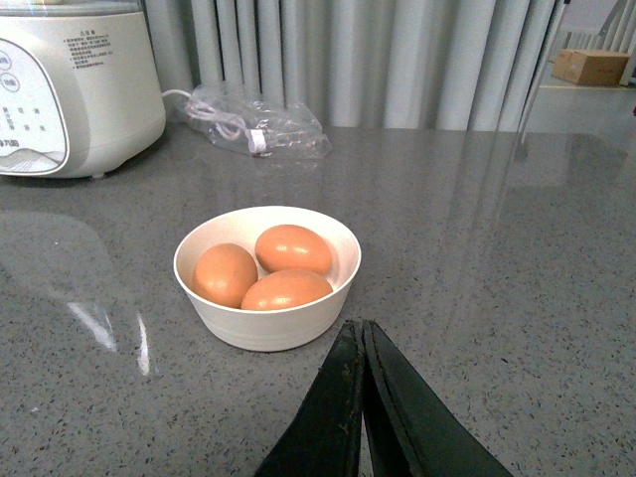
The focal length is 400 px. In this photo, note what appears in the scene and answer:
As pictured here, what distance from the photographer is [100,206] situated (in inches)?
15.93

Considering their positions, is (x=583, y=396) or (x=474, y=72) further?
(x=474, y=72)

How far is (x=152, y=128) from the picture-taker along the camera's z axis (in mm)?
501

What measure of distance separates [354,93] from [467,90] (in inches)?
7.16

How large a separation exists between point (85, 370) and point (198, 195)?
239 mm

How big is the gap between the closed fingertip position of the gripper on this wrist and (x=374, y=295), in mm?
196

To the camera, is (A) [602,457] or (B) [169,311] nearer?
(A) [602,457]

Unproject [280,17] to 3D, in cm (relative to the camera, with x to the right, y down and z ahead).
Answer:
(-5.6, -33.3, 57.8)

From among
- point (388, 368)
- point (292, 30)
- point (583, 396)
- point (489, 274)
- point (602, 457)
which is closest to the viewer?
point (388, 368)

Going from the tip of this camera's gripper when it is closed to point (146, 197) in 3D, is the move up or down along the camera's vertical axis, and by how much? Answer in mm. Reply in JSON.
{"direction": "up", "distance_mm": 72}

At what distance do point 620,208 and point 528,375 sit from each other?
0.998ft

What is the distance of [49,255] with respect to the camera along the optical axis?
0.328 m

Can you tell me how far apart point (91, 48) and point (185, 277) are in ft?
0.958

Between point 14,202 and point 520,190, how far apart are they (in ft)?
1.824

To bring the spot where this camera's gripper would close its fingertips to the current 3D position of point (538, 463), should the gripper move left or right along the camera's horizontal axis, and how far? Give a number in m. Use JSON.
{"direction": "right", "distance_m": 0.098}

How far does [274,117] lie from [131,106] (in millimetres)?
173

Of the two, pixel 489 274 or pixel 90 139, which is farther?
pixel 90 139

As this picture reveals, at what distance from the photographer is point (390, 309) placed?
0.280 meters

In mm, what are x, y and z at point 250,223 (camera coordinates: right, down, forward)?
(-52, -15, 301)

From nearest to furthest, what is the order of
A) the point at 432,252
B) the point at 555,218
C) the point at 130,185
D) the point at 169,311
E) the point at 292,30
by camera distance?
the point at 169,311
the point at 432,252
the point at 555,218
the point at 130,185
the point at 292,30

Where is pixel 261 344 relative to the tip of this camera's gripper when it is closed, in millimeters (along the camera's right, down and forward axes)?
(-41, 37, 131)

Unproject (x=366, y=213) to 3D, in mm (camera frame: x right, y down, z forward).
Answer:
(48, -31, 404)

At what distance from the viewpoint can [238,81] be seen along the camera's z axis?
0.625m

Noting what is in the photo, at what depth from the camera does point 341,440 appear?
0.204ft

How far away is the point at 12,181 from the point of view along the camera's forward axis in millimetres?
451

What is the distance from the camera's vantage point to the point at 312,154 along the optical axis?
0.534 meters

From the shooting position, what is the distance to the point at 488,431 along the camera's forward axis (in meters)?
0.203
